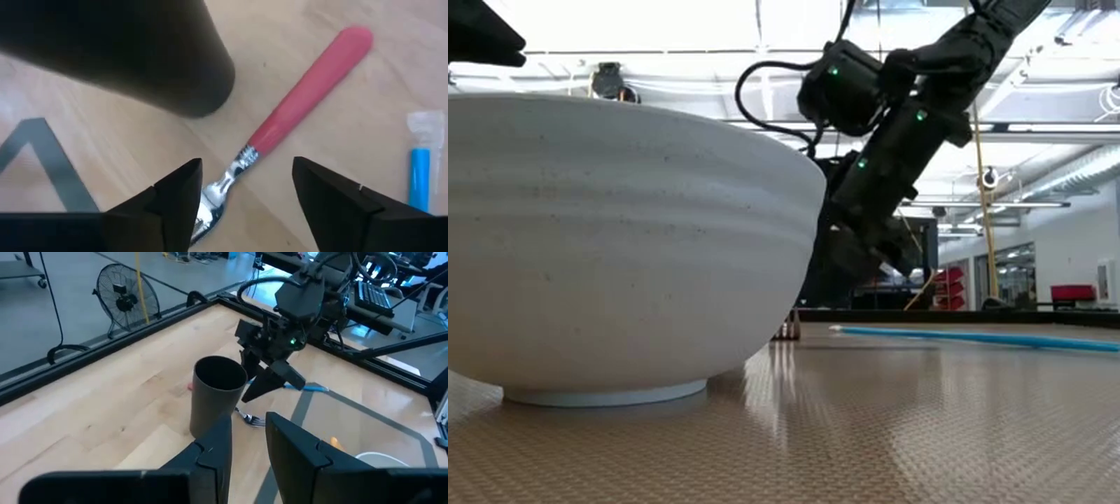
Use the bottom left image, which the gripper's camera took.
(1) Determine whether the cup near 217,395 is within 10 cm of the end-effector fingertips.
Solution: No.
